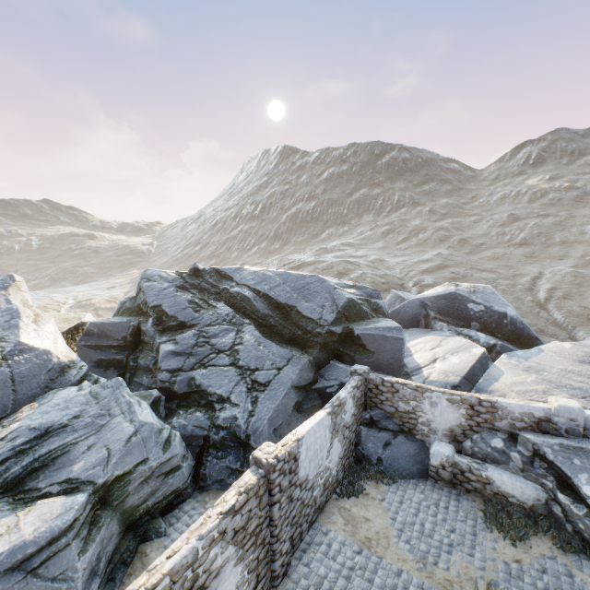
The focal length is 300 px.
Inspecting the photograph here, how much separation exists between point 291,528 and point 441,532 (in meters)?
4.33

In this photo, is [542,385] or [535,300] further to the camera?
[535,300]

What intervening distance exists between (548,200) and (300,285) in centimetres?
6932

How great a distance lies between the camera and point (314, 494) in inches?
341

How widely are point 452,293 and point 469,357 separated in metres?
6.09

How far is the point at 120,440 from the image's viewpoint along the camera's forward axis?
838 centimetres

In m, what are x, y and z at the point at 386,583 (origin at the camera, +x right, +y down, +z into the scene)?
(2.21, 6.94, 7.11)

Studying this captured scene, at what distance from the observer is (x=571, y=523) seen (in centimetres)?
802

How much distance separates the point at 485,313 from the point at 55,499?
20311 mm

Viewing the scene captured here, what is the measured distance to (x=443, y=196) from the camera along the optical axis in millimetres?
75312

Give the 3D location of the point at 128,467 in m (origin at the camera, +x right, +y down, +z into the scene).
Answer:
(-4.48, 4.65, 7.93)

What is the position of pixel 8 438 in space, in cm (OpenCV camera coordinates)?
(-822, 412, 847)

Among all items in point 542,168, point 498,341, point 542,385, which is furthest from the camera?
point 542,168

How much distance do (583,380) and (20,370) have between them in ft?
70.7

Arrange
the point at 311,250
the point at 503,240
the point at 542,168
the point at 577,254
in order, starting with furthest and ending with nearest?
the point at 542,168, the point at 311,250, the point at 503,240, the point at 577,254

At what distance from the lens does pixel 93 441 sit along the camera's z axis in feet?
27.8

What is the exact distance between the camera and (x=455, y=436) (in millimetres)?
10438

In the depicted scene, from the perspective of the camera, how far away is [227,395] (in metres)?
10.9

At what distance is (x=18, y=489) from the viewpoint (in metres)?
7.46

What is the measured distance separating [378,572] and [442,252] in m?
48.7

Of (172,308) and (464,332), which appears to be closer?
(172,308)

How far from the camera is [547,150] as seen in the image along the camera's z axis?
79.8m
